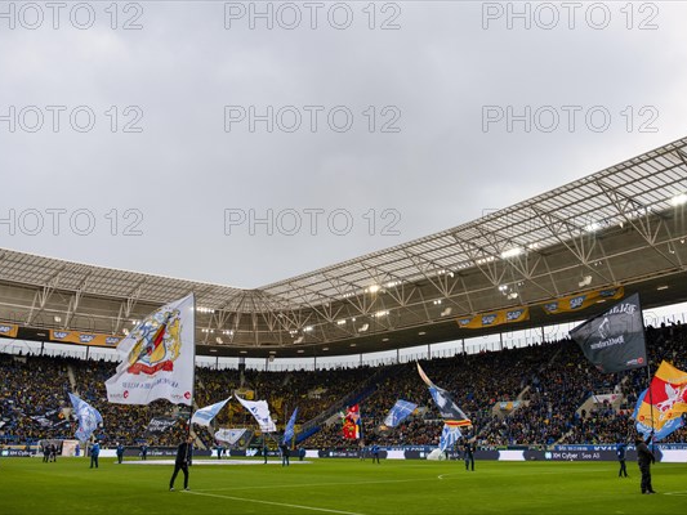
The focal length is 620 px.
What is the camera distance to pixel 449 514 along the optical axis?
13.9m

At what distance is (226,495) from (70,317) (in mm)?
55391

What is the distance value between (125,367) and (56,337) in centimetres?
5181

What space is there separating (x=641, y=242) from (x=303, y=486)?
35911mm

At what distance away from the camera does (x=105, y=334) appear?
228 ft

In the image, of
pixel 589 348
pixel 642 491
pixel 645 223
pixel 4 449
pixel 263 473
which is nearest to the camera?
pixel 642 491

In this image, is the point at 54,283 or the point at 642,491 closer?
the point at 642,491

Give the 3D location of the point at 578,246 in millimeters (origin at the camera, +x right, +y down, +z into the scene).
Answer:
(19258, -895, 50403)

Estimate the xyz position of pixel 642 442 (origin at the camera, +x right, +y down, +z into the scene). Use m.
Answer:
(8.85, 5.47, 18.15)

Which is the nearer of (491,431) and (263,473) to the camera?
(263,473)

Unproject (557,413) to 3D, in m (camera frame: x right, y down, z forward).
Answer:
(19.79, 14.48, 56.80)

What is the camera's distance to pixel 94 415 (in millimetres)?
41666

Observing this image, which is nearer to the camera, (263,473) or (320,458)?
(263,473)

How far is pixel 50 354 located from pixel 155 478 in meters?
58.5

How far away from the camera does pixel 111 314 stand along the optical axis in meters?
71.6

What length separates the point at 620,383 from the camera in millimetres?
55491

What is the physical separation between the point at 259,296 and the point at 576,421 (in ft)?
121

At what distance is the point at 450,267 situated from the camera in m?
59.1

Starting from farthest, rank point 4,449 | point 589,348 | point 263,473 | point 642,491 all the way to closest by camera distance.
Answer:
point 4,449 > point 263,473 > point 589,348 > point 642,491

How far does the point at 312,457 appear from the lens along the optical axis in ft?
209

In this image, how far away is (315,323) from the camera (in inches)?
2982

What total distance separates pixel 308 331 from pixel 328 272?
1721 cm

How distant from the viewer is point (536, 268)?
5536cm
